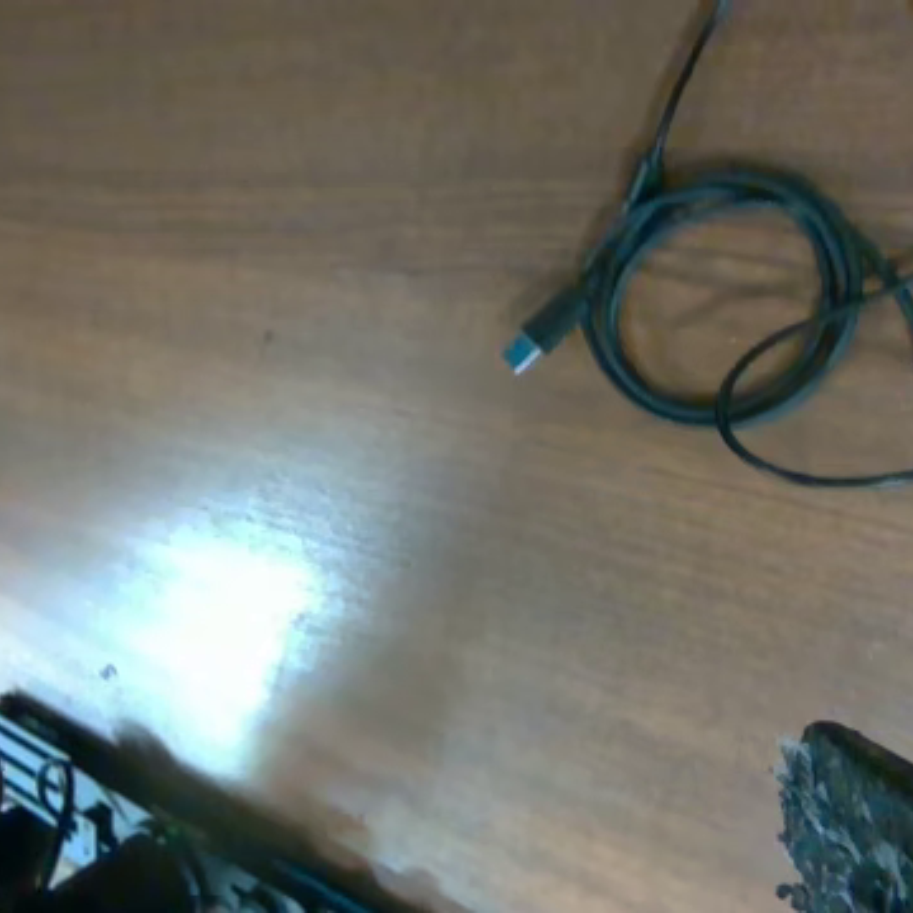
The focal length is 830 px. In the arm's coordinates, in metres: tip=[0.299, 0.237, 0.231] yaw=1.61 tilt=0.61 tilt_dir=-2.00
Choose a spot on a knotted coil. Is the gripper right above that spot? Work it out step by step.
Knotted coil: pixel (612, 333)
Going straight down, the gripper lands at: (757, 464)
Offset right in the picture ~ -0.054 m
Offset up in the picture ~ 0.045 m
Picture right, in the arm's axes = (cos(yaw), sin(yaw)) = (cos(1.61), sin(1.61)) = (-0.039, 0.999)
Picture up, in the arm's axes = (-sin(yaw), cos(yaw)) = (-0.999, -0.039)
Move = offset right * picture right + offset up * picture up = -0.054 * (-0.039, 0.999) + 0.045 * (-0.999, -0.039) = (-0.043, -0.056) m
Goal = tip + move = (0.299, 0.237) + (-0.043, -0.056) = (0.256, 0.181) m
Length of the move = sqrt((-0.043)**2 + (-0.056)**2) = 0.071 m
Lined up (within 0.02 m)? 0.071 >= 0.02, so no
